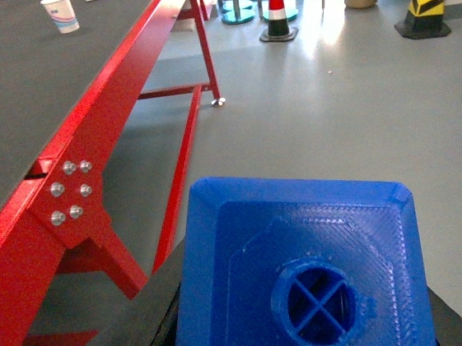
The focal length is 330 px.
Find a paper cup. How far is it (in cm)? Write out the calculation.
Location: (59, 12)
Edge pixels: (51, 18), (73, 9)
Span in the image = sqrt((73 - 51)^2 + (18 - 9)^2) = 24 px
Real span: about 6.5 cm
Depth = focal length * real span / span in the image = 330 * 6.5 / 24 = 89.4 cm
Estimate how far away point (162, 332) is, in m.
0.06
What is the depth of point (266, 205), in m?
0.06
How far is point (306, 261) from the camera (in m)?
0.06
